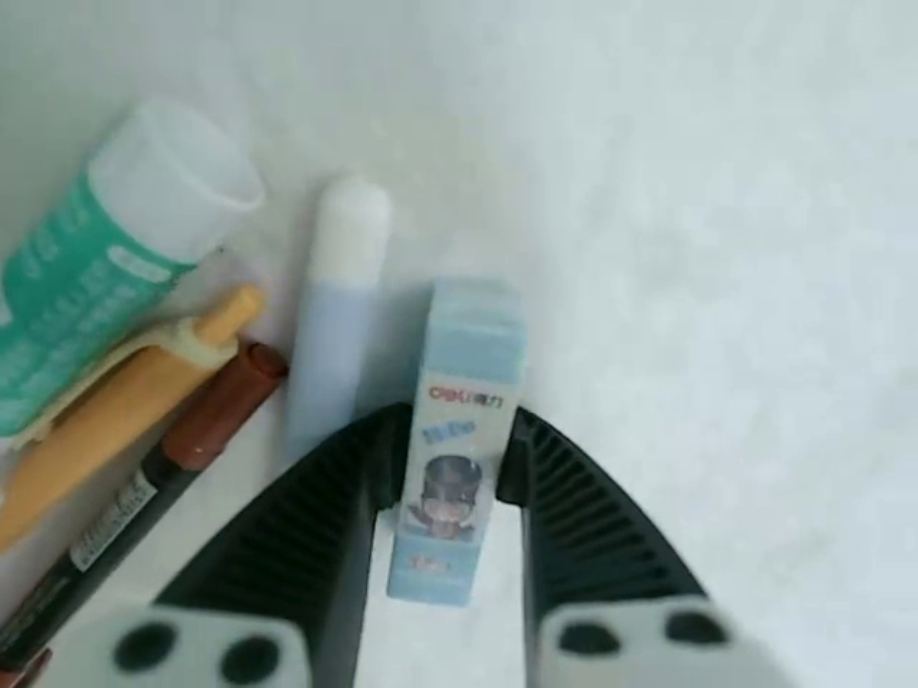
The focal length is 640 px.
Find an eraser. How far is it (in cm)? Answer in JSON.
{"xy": [462, 366], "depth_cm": 10.8}
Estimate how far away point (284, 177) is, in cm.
10.9
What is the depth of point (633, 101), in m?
0.102
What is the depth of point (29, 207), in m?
0.112
